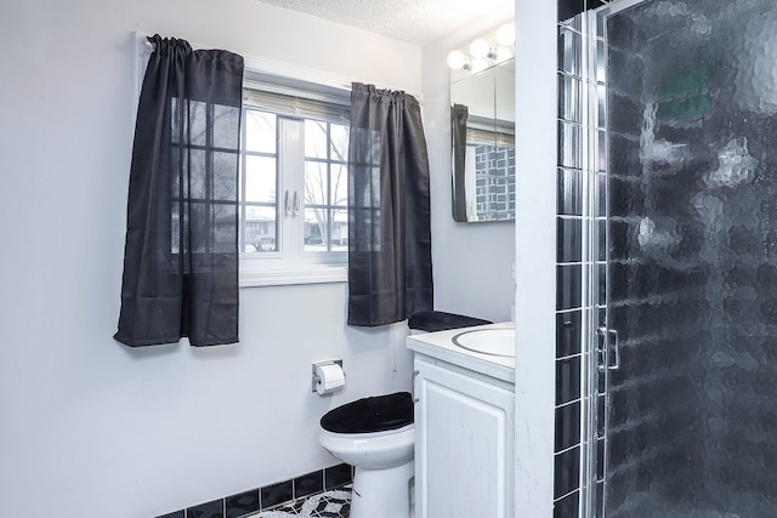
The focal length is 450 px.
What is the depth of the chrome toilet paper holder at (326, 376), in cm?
206.8
